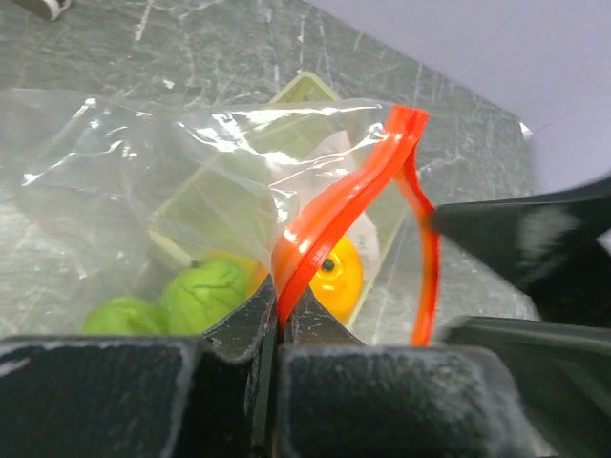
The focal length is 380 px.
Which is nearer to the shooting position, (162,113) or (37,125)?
(37,125)

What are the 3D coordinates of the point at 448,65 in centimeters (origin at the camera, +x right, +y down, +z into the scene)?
(29.3, -33.9, 75.6)

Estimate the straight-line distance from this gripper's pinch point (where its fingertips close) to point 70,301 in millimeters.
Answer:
283

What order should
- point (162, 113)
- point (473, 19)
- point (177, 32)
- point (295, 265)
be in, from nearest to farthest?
point (295, 265)
point (162, 113)
point (177, 32)
point (473, 19)

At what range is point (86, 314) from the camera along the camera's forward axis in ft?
1.10

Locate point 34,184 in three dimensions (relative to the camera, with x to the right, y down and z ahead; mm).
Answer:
(-253, -44, 347)

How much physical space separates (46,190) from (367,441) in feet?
1.35

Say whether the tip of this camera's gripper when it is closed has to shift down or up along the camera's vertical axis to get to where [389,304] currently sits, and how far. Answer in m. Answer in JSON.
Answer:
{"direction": "down", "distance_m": 0.082}

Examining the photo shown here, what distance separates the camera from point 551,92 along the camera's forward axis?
0.80 meters

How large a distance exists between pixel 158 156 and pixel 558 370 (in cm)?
39.0

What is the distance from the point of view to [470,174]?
0.71 metres

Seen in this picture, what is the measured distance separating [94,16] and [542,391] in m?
0.54

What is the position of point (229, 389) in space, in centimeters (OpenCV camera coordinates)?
(-1.0, 2.0, 4.8)

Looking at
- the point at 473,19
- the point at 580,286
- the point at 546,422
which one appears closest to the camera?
the point at 546,422

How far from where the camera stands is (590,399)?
0.11 m

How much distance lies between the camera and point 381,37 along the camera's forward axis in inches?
27.63

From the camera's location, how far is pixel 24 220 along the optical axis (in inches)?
13.13

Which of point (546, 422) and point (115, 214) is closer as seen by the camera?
point (546, 422)

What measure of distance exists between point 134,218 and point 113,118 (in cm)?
12.1

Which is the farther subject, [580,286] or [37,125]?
[37,125]

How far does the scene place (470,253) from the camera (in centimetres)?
20.8

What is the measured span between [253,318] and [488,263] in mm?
164

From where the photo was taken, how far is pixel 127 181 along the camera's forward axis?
0.39 meters

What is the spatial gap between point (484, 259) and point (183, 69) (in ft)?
1.40

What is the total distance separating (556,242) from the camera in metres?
0.20

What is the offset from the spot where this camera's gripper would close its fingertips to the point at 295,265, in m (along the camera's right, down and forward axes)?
(-0.004, -0.010, -0.053)

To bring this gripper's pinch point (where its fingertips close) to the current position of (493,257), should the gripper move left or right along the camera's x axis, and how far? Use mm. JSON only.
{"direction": "right", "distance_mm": 104}
